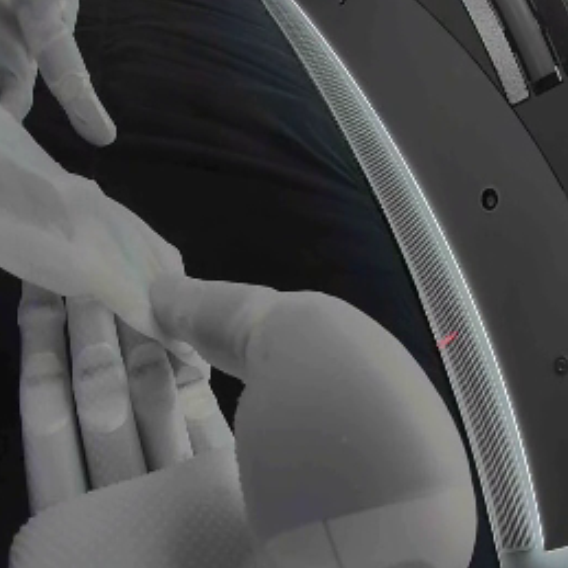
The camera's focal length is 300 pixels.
What's the depth of point <218, 205> in this frame? Answer in mm. -> 889
Estimate the real-world distance between point <494, 237> and point <435, 336>. Answer in mm. -> 463
From this vantage point, how far off is point <435, 336>? Answer in mm. -> 1327
Distance of point <494, 237> from the lens? Answer in mm. -> 1154
From the camera's point of view, is point <275, 117> more than 3000 mm away? -> no
Is point <356, 270> or point <255, 259> the nearer one? -> point <255, 259>
Depth to point <319, 255>, please. Answer in mm. -> 1076
How much distance lies between point <218, 205> and point <356, 270>, point to point? Answer in mm. -> 590
